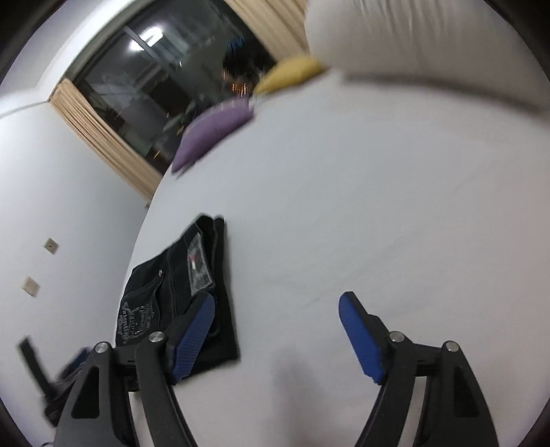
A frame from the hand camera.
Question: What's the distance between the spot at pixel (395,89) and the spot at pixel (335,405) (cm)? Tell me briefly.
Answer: Roughly 52 cm in a straight line.

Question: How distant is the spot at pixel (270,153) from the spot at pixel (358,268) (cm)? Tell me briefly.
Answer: About 31 cm, straight-line.

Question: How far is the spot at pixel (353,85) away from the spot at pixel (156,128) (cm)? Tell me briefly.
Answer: Straight line: 282 cm.

